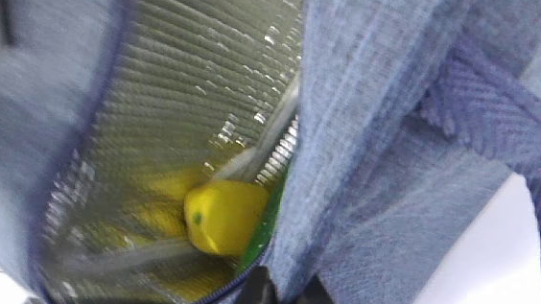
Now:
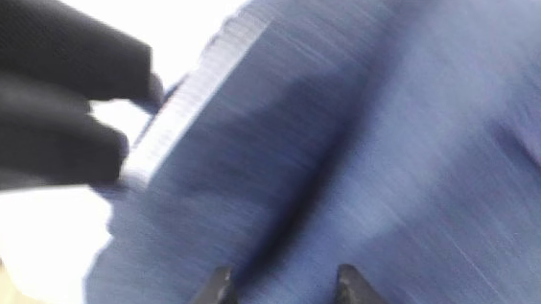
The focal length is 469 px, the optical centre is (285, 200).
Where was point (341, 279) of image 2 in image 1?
on the gripper
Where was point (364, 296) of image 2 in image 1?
on the gripper
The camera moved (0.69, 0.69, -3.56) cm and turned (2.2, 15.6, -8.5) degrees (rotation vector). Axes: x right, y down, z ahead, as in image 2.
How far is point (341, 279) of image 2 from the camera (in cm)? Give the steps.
Match in image 1: it moves with the camera, so can't triangulate
Estimated depth ≈ 10.7 cm
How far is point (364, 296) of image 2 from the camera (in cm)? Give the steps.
Match in image 1: it moves with the camera, so can't triangulate
Estimated depth ≈ 9.8 cm
